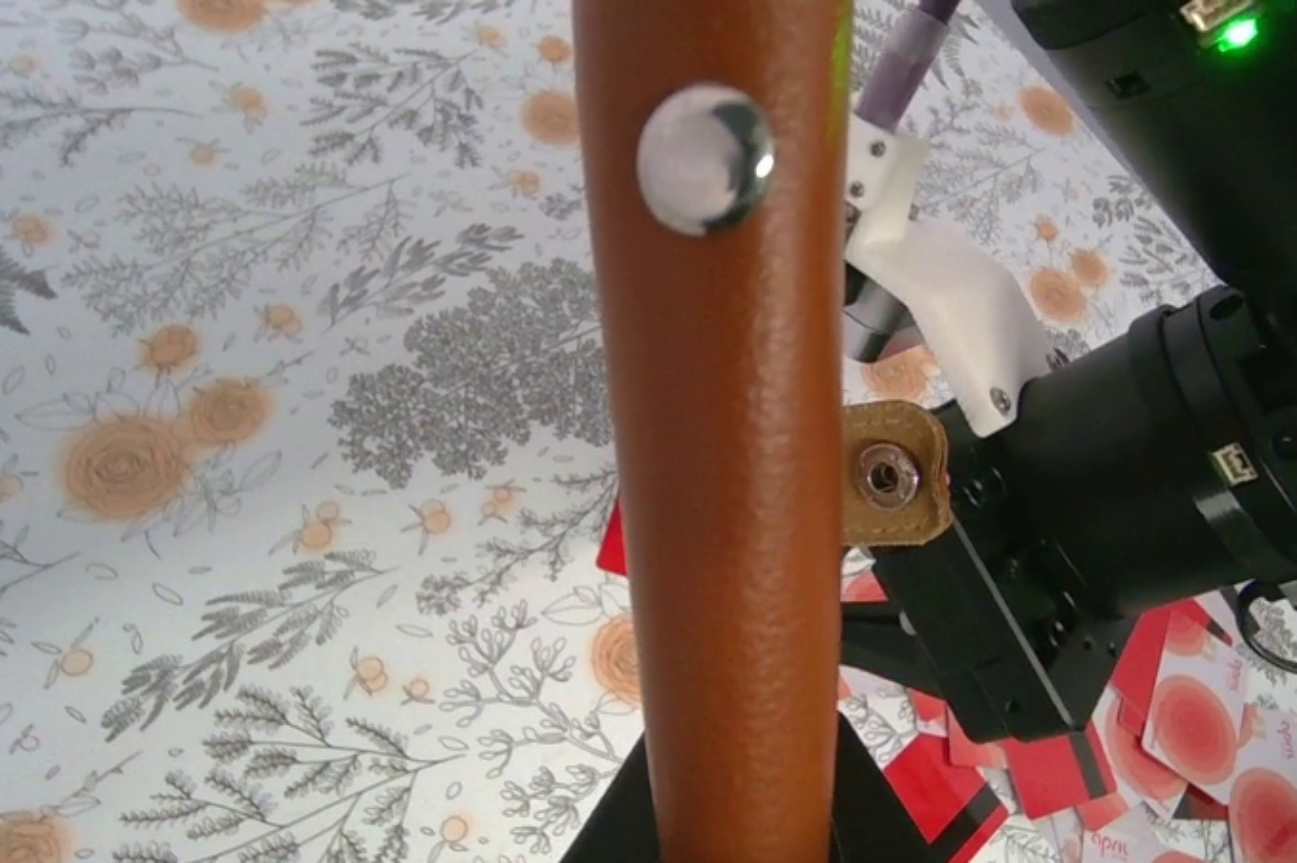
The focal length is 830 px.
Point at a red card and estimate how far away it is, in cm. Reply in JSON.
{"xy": [950, 800], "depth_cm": 37.1}
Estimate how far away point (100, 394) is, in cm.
33.7
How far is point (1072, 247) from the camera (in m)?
0.553
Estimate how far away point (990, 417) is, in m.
0.179
